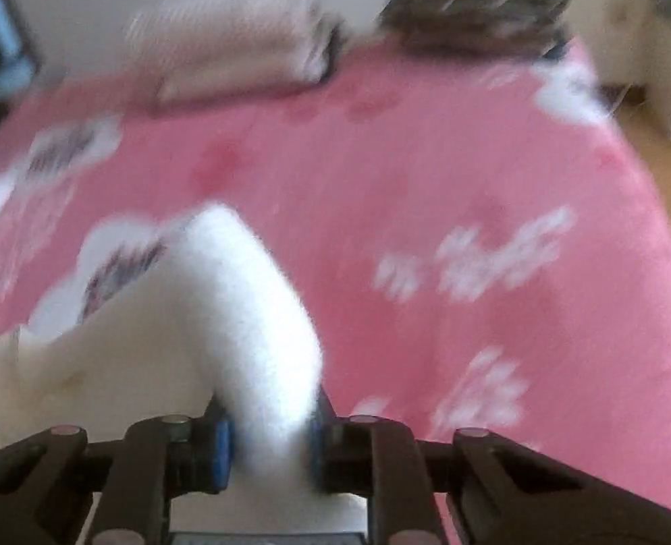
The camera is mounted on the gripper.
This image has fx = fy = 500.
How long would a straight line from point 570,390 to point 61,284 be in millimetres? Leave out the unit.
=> 476
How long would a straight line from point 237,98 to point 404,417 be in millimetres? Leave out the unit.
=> 574
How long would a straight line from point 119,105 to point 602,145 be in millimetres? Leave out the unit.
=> 767
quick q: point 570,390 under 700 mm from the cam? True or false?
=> true
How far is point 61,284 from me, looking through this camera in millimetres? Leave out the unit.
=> 472
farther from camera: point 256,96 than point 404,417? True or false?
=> true
